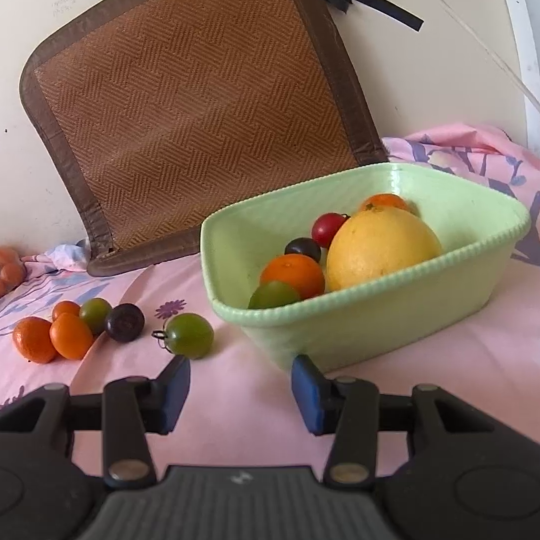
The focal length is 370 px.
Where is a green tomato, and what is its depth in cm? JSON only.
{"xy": [190, 334], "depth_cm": 21.2}
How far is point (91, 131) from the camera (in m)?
0.42
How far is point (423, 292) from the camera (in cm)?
14.8
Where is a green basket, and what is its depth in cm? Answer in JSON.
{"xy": [377, 319], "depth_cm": 15.2}
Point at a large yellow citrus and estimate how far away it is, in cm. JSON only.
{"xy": [382, 246], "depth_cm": 16.4}
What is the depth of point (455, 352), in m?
0.16
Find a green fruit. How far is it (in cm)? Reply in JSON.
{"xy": [274, 295], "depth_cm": 19.1}
